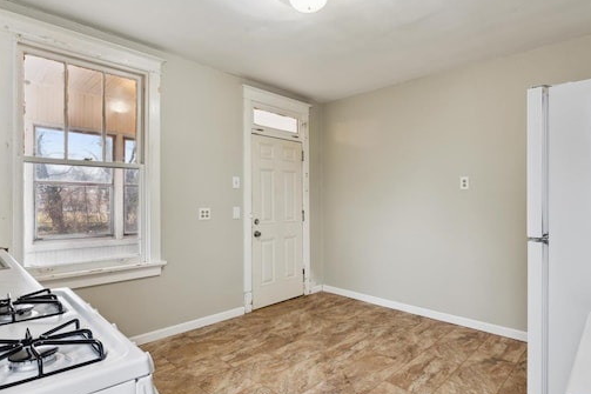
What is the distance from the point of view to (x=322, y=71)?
138 inches

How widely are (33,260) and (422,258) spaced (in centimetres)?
340

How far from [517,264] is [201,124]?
322cm

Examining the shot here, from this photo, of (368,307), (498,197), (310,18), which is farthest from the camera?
(368,307)

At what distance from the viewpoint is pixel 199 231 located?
11.1 feet

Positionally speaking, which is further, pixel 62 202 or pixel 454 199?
pixel 454 199

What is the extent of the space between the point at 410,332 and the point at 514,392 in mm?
1090

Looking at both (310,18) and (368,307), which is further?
(368,307)

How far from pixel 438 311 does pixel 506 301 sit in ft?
2.23

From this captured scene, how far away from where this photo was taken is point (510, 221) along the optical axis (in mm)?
2947

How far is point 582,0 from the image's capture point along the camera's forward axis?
2177 millimetres

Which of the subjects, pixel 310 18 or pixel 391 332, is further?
pixel 391 332

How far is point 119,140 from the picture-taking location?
9.70ft

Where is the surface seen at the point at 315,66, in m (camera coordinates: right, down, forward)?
(0.21, -1.28, 3.39)

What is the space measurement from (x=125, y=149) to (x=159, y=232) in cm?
75

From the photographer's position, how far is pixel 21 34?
2.46 metres

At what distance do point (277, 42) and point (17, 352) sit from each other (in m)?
2.74

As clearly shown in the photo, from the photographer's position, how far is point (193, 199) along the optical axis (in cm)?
334

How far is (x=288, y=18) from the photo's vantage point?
2511mm

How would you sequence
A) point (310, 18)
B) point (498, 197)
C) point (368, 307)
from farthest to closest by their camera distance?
point (368, 307) > point (498, 197) > point (310, 18)

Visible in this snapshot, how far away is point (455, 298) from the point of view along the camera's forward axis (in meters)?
3.31

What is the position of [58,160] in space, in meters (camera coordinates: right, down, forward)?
(-1.74, -0.27, 2.65)

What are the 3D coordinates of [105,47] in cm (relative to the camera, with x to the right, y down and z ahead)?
(-148, -117, 282)
